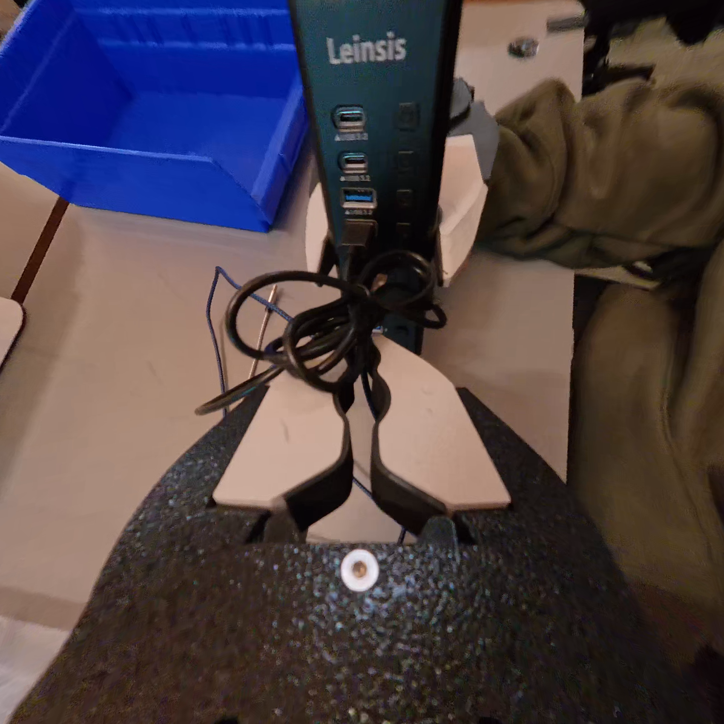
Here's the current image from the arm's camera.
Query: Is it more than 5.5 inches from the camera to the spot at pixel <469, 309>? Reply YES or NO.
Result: YES
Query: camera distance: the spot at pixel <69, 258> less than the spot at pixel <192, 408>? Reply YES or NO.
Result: NO
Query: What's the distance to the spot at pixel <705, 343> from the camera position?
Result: 7.7 inches
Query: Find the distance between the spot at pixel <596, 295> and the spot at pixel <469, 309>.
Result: 5.3 inches
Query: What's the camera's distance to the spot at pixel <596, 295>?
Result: 11.9 inches
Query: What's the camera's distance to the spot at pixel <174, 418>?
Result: 11.5 inches
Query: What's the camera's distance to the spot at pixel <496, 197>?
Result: 9.4 inches
